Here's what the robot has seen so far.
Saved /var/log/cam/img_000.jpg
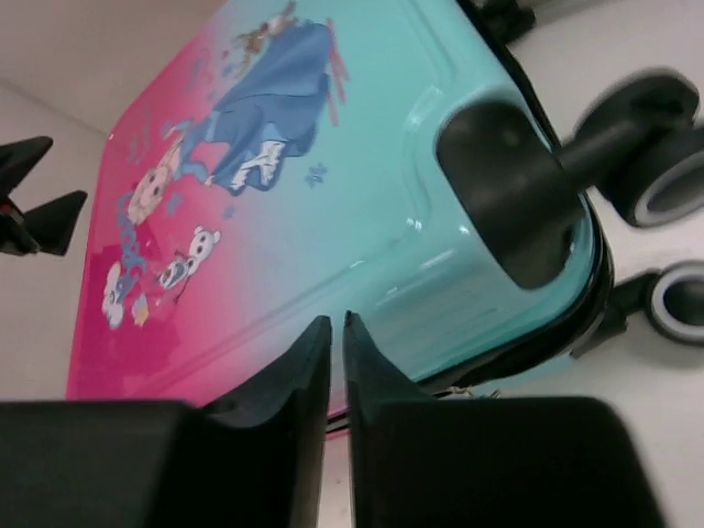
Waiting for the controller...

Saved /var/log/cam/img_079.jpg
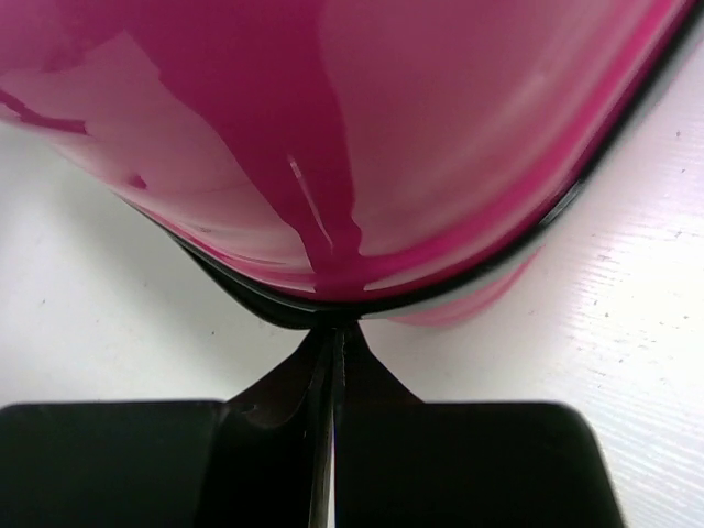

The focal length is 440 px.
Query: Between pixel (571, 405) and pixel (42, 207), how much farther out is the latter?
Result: 20.7 cm
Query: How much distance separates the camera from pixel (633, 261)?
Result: 20.5 cm
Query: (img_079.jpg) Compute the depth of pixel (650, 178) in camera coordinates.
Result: 21.3 cm
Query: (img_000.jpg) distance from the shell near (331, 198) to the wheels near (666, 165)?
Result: 14.9 cm
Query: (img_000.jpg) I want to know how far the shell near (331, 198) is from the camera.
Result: 23.1 cm
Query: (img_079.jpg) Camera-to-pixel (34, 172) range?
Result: 42.9 cm
